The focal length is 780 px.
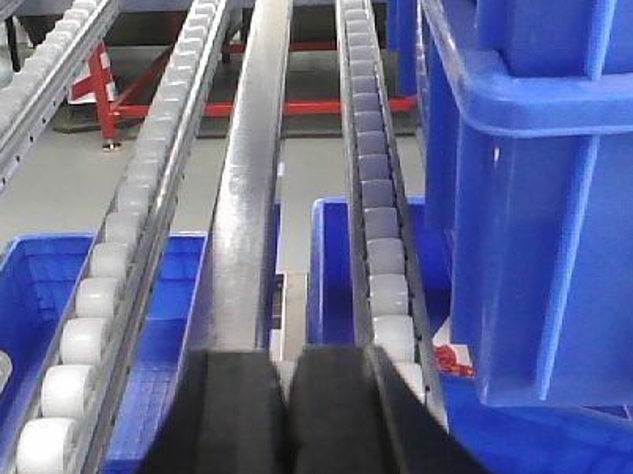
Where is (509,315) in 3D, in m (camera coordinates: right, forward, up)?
(0.081, 0.337, -0.033)

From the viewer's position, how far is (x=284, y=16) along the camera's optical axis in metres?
0.895

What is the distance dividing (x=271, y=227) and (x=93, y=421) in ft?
0.536

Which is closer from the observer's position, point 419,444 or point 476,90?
point 419,444

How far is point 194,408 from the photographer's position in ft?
0.322

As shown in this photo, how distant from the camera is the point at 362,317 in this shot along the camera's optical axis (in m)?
0.454

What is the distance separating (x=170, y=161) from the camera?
624 mm

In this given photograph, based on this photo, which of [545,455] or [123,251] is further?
[545,455]

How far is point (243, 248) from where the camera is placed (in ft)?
1.548

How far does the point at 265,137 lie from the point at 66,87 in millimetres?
318

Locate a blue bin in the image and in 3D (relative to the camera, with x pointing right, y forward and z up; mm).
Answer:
[592, 104], at (92, 263, 45)

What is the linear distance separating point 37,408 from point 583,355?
0.857 feet

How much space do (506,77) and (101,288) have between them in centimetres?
27.2

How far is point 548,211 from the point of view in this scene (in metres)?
0.310

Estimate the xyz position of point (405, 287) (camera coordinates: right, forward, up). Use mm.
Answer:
(52, 464, -30)

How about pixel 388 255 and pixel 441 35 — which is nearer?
pixel 441 35

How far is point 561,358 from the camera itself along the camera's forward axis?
348mm

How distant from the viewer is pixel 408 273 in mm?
478
